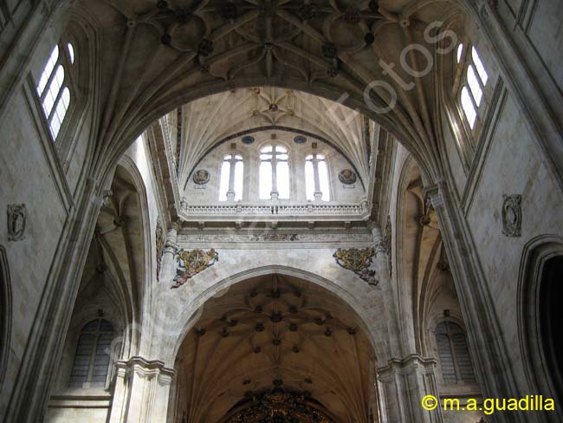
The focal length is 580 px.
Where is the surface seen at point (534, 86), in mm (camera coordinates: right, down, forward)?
(3568, -1763, 8133)

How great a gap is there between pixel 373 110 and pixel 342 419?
17870 mm

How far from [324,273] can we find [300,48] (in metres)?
7.97

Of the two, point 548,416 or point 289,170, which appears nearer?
point 548,416

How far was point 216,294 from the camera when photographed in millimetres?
19062

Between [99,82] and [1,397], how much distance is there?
733cm

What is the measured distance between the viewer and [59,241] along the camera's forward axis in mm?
10586

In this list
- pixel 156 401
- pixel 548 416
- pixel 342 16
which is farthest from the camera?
pixel 156 401

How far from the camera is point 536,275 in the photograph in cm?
869

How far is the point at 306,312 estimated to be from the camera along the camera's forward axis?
22250mm

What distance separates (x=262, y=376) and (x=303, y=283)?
8714mm

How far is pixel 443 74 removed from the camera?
42.8 ft

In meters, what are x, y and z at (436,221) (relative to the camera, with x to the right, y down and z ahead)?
(4.65, 0.30, 17.36)

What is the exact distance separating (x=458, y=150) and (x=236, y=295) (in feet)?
36.0

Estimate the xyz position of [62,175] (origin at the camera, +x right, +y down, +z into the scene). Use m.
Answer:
(-4.04, -0.66, 10.68)

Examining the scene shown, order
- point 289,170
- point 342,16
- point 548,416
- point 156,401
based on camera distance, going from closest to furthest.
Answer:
point 548,416, point 342,16, point 156,401, point 289,170

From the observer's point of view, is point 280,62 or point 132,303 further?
point 132,303

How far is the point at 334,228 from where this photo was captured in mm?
20531

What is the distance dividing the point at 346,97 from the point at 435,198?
3.80 meters

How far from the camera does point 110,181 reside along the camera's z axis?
12766 mm

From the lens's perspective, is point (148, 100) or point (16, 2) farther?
point (148, 100)

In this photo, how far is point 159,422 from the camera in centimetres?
1591

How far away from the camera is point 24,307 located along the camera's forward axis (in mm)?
9141
